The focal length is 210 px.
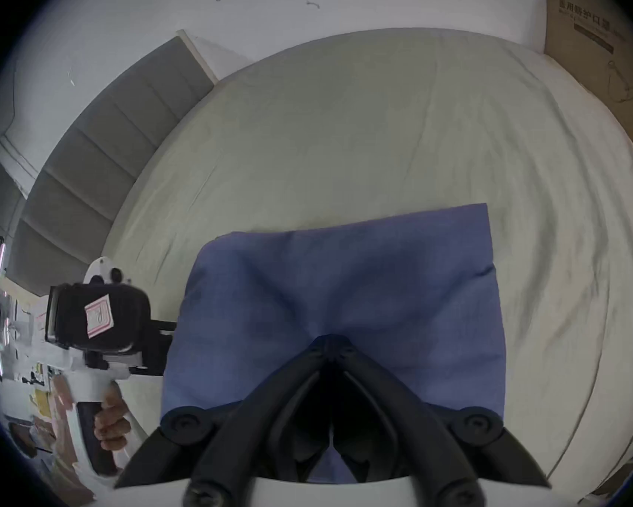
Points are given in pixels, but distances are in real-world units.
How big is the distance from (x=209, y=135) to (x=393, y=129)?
36.7 cm

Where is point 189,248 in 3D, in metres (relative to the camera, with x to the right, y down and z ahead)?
(-0.152, -0.005, 0.224)

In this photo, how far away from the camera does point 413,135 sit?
17.7cm

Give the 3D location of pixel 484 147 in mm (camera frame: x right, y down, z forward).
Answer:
(161, -103, 144)

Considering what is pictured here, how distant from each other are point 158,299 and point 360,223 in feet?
0.832

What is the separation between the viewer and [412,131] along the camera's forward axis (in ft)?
0.588

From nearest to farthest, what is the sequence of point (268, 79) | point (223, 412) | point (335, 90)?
1. point (223, 412)
2. point (335, 90)
3. point (268, 79)

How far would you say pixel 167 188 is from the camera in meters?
0.332

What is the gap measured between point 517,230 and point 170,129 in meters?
1.016

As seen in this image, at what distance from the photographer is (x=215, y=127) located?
0.372 m

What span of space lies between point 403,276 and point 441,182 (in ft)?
0.308

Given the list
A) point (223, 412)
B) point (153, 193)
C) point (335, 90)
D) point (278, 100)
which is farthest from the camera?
point (153, 193)

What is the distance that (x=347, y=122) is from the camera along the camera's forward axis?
216 mm

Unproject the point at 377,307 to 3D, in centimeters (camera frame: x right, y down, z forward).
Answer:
(3.5, 3.2, 11.8)

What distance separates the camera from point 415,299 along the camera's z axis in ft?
0.364

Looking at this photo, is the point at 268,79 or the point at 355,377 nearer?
the point at 355,377

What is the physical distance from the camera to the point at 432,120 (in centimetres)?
17.7

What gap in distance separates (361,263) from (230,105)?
1.750 feet

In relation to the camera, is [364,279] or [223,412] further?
[364,279]

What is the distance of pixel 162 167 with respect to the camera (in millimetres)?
418

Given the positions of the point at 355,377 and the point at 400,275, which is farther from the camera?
the point at 400,275

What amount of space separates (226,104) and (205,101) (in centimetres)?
30.8

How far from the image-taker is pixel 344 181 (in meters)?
0.181
